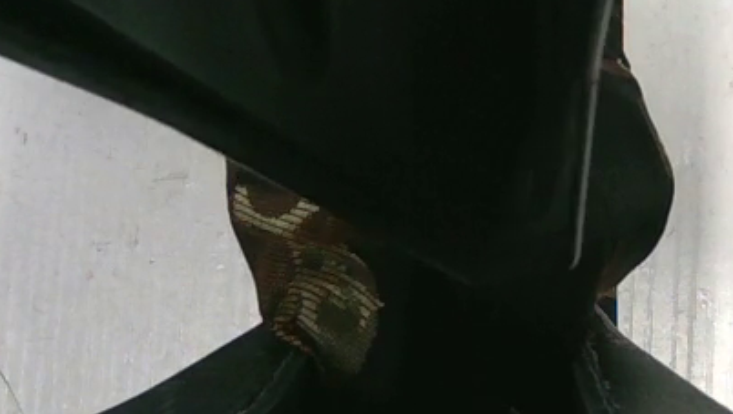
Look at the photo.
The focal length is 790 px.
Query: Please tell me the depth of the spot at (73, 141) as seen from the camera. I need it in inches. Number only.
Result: 6.8
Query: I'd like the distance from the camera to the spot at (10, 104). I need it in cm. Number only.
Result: 17.5
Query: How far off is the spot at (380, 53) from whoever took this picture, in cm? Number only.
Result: 6.2
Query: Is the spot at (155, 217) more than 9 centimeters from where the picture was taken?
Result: yes
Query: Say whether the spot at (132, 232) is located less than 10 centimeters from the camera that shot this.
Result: no
